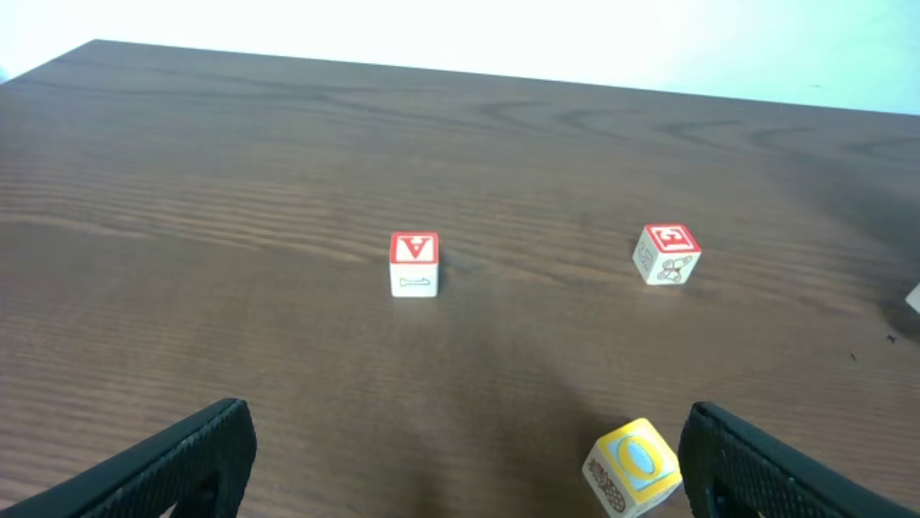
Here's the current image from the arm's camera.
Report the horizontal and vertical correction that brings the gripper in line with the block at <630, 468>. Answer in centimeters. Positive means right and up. (7, -10)
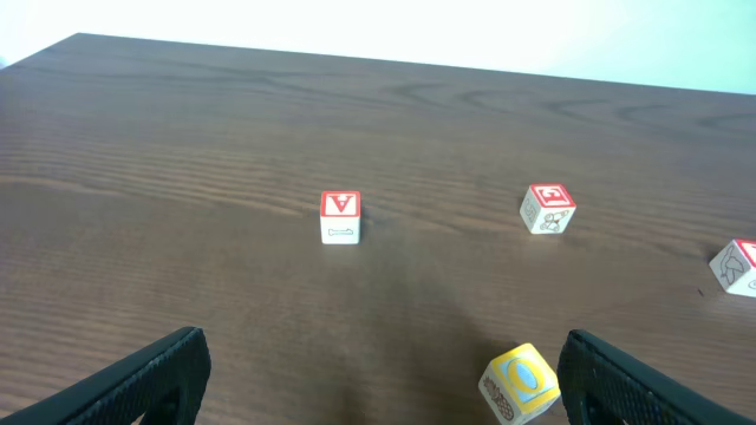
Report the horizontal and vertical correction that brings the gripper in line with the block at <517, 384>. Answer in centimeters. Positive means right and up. (7, -10)
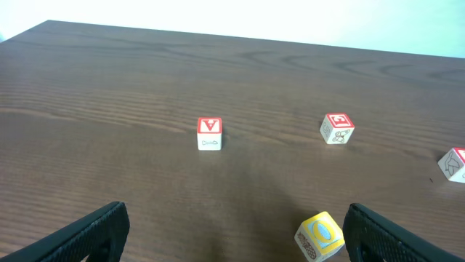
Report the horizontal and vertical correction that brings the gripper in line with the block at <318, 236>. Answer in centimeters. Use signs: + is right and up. (7, -10)
